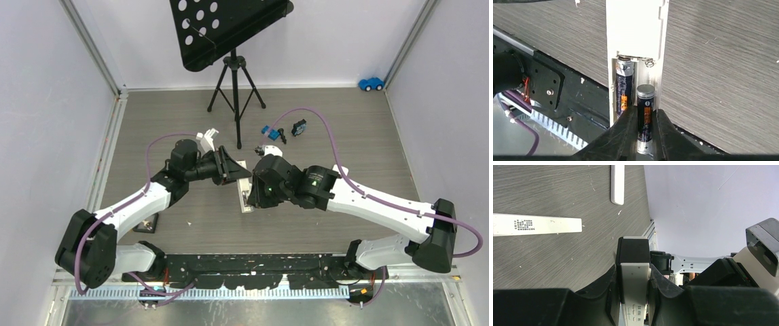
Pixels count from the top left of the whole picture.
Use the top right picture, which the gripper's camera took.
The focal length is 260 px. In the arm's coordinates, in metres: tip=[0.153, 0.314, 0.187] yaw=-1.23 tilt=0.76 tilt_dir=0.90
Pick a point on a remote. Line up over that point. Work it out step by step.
Remote: pixel (637, 29)
Where the gripper would land: (715, 63)
Gap right in the image ~ 0.004 m
Gap up in the image ~ 0.047 m
Image right, in the arm's axes = (cos(yaw), sin(yaw)) = (cos(-1.23), sin(-1.23)) = (0.334, -0.942)
Image up, in the arm's axes = (-sin(yaw), cos(yaw)) = (0.942, 0.334)
Move = gap right * image right + gap up * image up = 0.004 * (0.334, -0.942) + 0.047 * (0.942, 0.334) = (0.046, 0.012) m
Target = tip + move = (0.153, 0.314) + (0.046, 0.012) = (0.199, 0.326) m
Length of the move = sqrt(0.046**2 + 0.012**2) = 0.048 m
Lined up to begin with (within 0.02 m)? 0.048 >= 0.02, so no
